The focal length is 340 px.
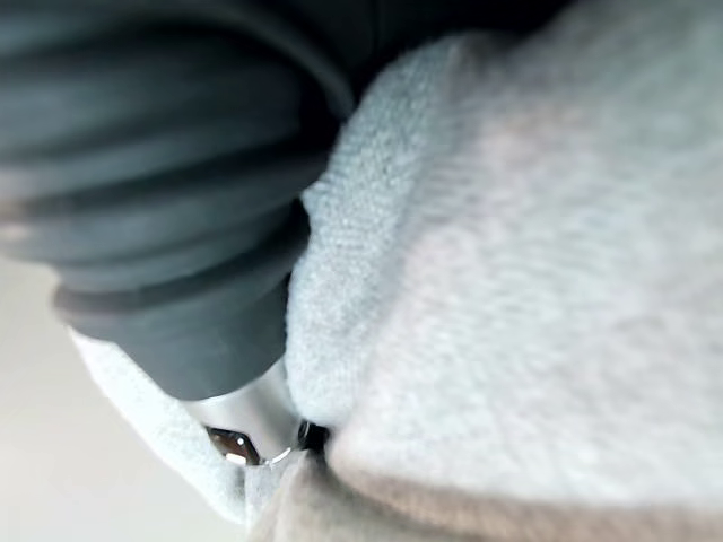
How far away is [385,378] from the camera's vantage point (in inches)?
2.63

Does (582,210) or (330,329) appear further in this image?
(330,329)

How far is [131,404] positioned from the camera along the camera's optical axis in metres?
0.095

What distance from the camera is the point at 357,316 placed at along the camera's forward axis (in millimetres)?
69

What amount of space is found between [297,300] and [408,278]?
0.084 feet

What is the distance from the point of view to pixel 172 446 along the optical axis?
0.102 m

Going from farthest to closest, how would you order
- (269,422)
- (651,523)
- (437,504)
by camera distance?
(269,422) → (437,504) → (651,523)

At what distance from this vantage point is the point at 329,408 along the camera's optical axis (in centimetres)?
7.7

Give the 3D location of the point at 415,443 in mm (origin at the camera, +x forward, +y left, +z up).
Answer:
(65, -12, -30)

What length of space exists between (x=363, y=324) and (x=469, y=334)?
2.1 centimetres

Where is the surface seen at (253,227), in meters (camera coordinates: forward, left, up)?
(0.059, 0.017, 0.010)

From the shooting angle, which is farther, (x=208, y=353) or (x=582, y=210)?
(x=208, y=353)

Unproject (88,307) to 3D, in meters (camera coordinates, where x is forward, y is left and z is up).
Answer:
(0.060, 0.046, -0.004)

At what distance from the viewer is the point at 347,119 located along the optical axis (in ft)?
0.197

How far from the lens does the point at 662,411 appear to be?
1.68 inches

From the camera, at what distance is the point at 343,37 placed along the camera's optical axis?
0.165ft

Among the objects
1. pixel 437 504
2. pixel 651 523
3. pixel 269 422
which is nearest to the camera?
pixel 651 523

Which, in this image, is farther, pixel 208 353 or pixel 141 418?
pixel 141 418

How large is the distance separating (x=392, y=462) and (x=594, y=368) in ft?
0.135

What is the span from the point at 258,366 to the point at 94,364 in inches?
1.86

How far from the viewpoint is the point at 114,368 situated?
8.9cm

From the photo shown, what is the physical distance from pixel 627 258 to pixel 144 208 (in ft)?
0.217
